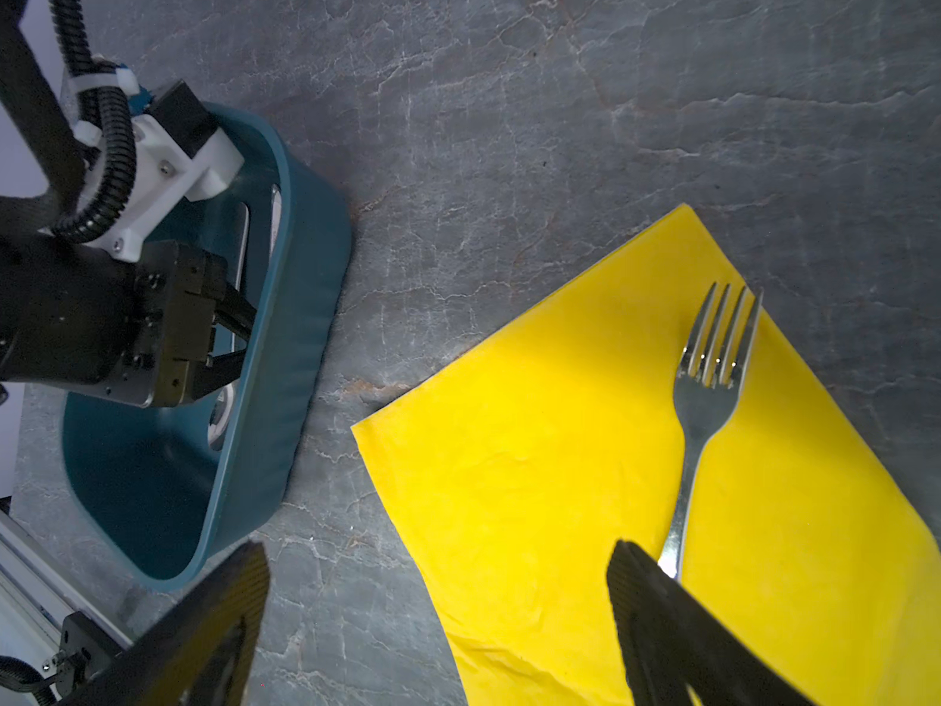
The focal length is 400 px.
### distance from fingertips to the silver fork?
0.138 metres

